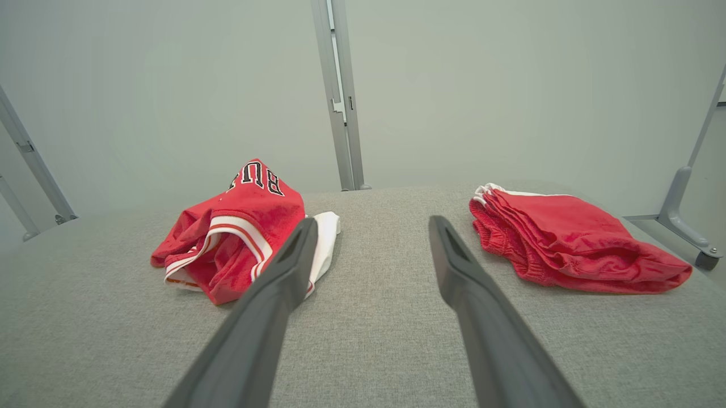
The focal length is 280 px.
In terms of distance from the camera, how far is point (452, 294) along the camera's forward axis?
0.08 meters

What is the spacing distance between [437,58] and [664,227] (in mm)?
933

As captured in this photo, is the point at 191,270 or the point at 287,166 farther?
the point at 287,166

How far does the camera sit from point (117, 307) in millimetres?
296

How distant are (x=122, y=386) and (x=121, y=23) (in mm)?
880

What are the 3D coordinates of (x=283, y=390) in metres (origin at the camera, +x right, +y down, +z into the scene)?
(-0.059, 0.143, 0.208)

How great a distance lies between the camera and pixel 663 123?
72.7cm

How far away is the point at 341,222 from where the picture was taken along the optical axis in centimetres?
40.8

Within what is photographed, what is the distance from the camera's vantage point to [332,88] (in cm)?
74.3

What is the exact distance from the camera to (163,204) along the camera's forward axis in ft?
3.01

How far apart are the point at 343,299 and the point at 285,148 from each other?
0.64 metres

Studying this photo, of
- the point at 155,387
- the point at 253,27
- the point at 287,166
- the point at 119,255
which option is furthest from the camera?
the point at 287,166

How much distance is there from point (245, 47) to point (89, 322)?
2.204ft

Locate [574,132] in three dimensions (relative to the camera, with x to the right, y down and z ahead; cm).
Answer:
(59.8, -19.6, 76.0)

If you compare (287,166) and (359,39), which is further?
(287,166)

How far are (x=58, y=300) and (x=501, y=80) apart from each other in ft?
3.08

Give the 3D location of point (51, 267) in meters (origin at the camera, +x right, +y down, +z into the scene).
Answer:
(-0.454, 0.094, 0.385)

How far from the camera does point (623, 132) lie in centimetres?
74.7

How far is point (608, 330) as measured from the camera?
0.734ft

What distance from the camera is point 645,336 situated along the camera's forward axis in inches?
8.53

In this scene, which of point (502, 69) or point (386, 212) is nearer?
point (386, 212)

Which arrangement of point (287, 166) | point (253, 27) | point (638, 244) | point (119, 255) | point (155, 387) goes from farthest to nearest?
point (287, 166) > point (253, 27) > point (119, 255) > point (638, 244) > point (155, 387)

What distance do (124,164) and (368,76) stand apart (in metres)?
0.81
